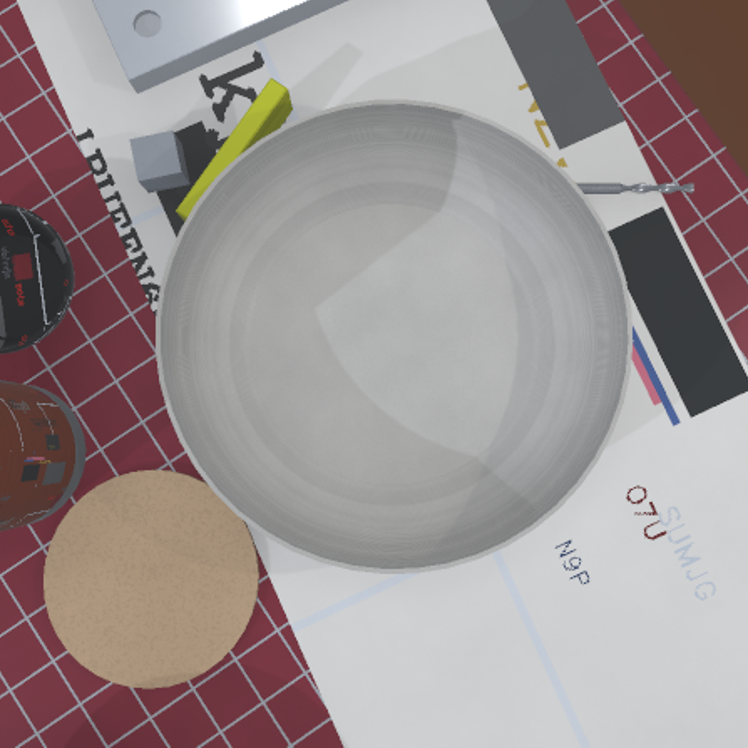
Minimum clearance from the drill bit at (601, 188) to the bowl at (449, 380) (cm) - 2.9 centimeters
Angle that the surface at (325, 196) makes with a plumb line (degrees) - 60°
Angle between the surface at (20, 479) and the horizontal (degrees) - 90°
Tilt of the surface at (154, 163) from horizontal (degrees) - 0°
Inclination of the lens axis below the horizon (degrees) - 86°
